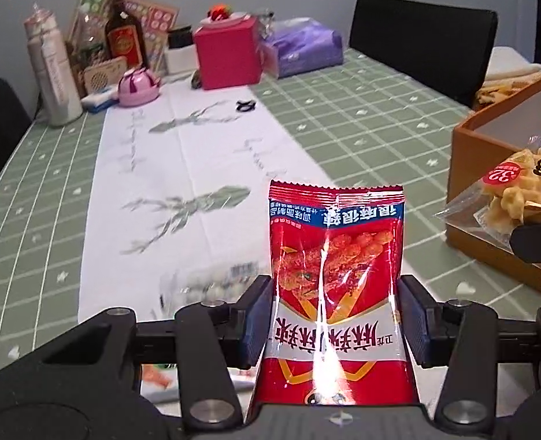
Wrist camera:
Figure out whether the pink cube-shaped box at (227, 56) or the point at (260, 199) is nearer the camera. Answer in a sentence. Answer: Of the point at (260, 199) and the pink cube-shaped box at (227, 56), the lower depth value goes to the point at (260, 199).
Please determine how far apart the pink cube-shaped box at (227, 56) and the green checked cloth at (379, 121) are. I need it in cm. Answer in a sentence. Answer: A string stretched from the pink cube-shaped box at (227, 56) to the green checked cloth at (379, 121) would measure 35.9cm.
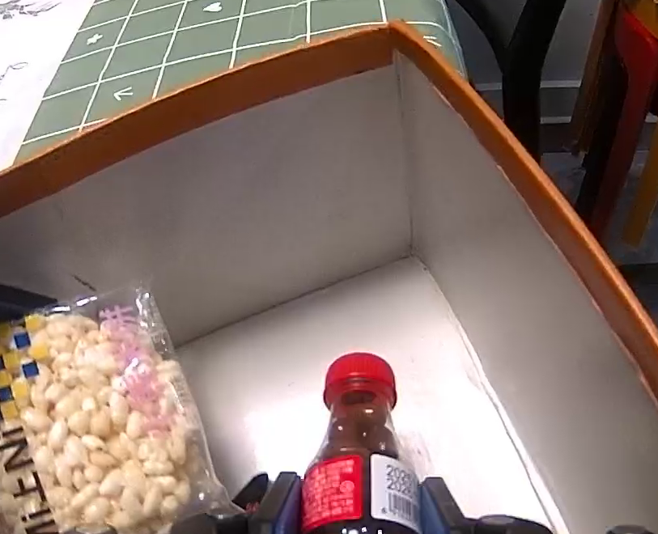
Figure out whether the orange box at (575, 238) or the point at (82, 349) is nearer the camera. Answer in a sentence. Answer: Of the point at (82, 349) and the orange box at (575, 238), the lower depth value goes to the orange box at (575, 238).
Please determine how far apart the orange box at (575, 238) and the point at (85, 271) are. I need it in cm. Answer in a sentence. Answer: A string stretched from the orange box at (575, 238) to the point at (85, 271) would measure 15.4cm.
